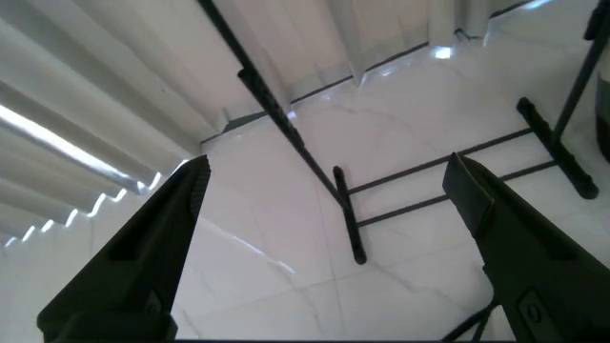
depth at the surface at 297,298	41.8 in
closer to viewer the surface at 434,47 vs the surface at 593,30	the surface at 593,30
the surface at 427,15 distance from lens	49.5 in
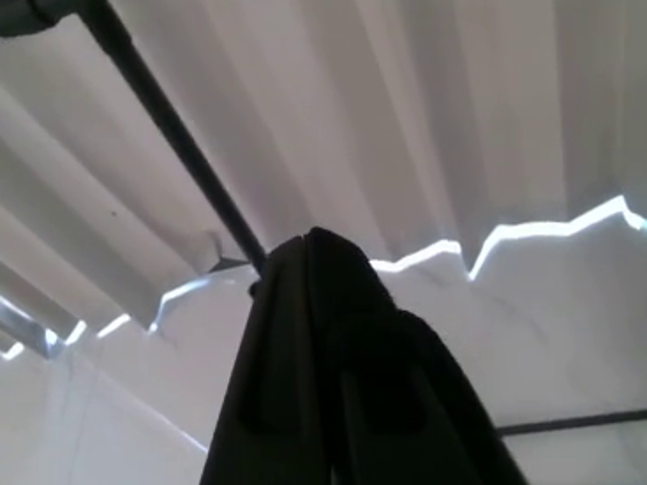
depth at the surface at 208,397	54.9 in
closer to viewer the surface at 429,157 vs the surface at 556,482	the surface at 556,482
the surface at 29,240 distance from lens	53.3 in
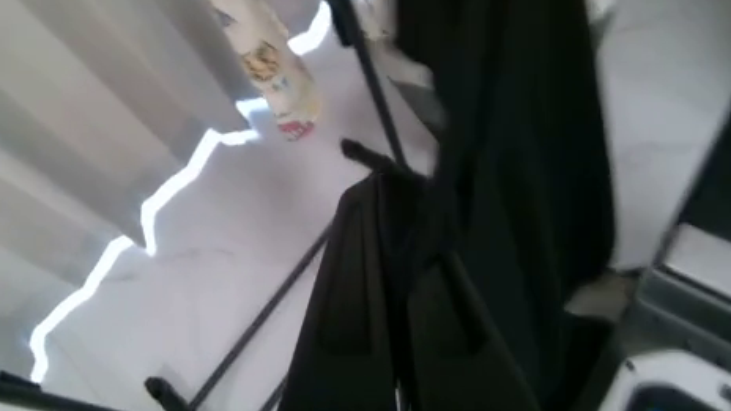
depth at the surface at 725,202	19.5 in
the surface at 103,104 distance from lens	47.2 in
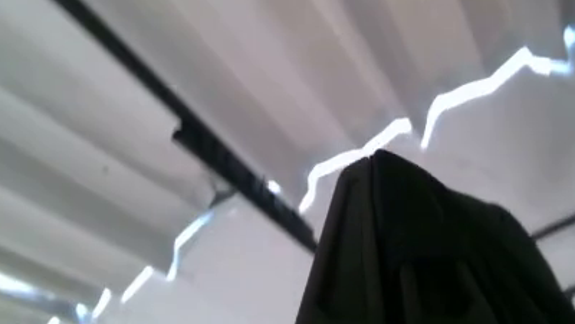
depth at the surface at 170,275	58.4 in
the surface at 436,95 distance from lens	52.5 in
